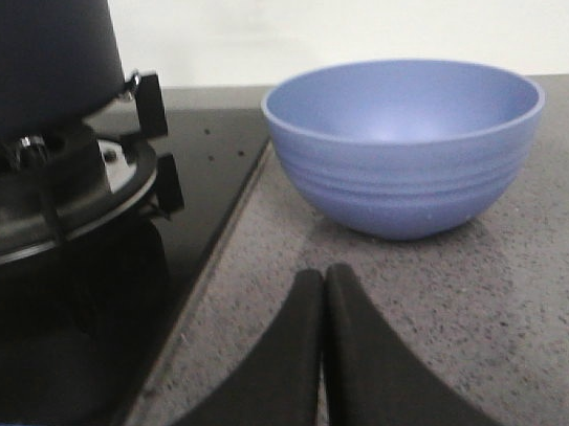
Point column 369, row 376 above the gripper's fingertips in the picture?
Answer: no
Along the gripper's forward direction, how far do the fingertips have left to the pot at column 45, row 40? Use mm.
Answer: ~177 millimeters
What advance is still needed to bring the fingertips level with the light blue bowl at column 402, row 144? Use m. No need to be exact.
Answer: ~0.11 meters
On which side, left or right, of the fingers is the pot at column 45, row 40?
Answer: left
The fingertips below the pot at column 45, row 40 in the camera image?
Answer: yes
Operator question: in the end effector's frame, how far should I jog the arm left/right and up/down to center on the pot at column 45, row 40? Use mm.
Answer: left by 144 millimeters, then up by 37 millimeters
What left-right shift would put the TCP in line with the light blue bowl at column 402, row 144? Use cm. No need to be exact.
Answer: right by 3 centimeters
